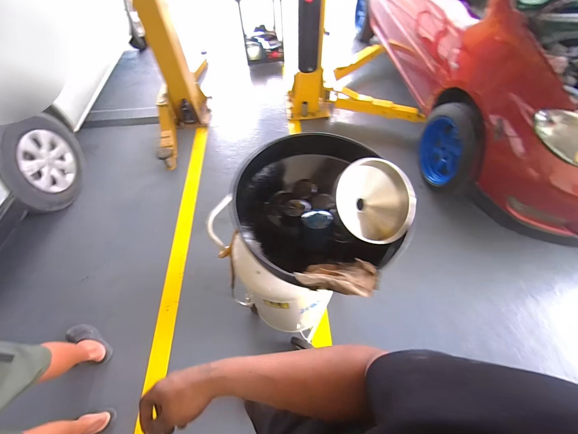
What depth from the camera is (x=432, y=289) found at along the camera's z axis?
1533 mm

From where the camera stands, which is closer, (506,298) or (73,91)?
(506,298)

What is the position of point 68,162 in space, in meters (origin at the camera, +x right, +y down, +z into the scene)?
(-1.517, -0.377, 1.747)

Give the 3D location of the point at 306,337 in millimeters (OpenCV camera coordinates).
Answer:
(88, 605, 1296)

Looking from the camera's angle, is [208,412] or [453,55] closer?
[208,412]

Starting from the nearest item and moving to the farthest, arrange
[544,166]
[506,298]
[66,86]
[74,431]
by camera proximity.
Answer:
[74,431], [544,166], [506,298], [66,86]

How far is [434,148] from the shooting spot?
1786mm

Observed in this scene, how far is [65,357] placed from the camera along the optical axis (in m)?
1.04

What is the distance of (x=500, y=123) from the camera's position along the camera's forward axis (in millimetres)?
1387

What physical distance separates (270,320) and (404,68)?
7.848 ft

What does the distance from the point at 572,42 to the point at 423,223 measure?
1299 mm

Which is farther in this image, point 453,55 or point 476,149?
point 453,55

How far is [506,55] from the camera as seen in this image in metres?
1.42

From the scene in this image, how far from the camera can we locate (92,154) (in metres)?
1.88

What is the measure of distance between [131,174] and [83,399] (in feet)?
4.73

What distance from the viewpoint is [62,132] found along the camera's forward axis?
1760mm

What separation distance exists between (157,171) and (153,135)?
28.7 centimetres

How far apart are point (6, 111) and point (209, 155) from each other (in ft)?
3.73

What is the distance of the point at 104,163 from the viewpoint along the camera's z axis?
1898mm

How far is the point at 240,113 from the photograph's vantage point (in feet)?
8.31

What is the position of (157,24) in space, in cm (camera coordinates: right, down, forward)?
(-89.6, -130.6, 173.7)

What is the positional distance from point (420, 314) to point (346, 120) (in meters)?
1.80

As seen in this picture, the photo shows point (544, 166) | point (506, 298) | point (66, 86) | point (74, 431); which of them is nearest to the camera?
point (74, 431)
